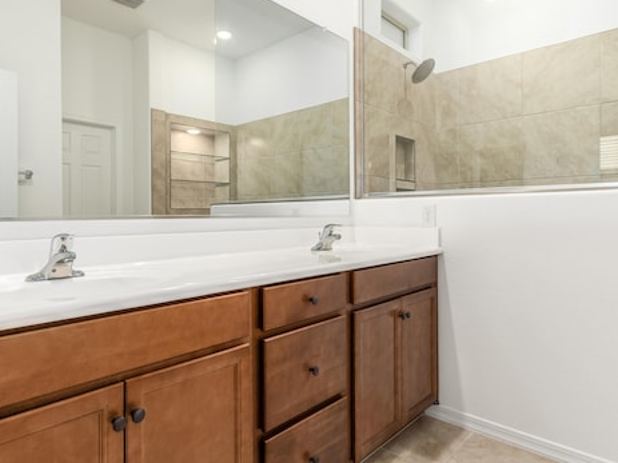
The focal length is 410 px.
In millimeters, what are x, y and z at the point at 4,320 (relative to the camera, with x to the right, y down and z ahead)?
(-510, 149, 699)

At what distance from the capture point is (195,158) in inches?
63.0

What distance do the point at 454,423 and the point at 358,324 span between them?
88 cm

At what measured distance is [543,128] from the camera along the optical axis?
2.49m

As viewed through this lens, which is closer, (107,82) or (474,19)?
(107,82)

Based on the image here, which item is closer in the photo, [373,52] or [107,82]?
[107,82]

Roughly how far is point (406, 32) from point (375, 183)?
1.11m

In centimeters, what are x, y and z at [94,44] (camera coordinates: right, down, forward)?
(-68, -59, 128)

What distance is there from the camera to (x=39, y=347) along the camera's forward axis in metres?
0.74

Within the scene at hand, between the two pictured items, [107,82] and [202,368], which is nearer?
[202,368]

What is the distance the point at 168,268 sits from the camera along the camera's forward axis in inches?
54.3

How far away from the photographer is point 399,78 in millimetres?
2686

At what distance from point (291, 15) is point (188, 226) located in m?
1.22

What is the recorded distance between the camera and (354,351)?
1458 mm

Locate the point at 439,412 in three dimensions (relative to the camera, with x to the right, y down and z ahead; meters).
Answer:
(0.62, 0.85, 1.98)

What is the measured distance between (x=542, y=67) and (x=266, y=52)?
1.77m

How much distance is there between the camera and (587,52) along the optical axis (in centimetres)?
238

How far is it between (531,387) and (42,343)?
1.76 m

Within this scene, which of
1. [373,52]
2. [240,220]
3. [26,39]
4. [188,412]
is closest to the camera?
[188,412]

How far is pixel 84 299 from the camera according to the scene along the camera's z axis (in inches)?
31.8

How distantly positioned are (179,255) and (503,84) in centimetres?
235

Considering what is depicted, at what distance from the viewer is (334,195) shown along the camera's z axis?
2278 mm

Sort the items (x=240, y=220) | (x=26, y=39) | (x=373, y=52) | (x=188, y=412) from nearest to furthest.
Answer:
(x=188, y=412) < (x=26, y=39) < (x=240, y=220) < (x=373, y=52)
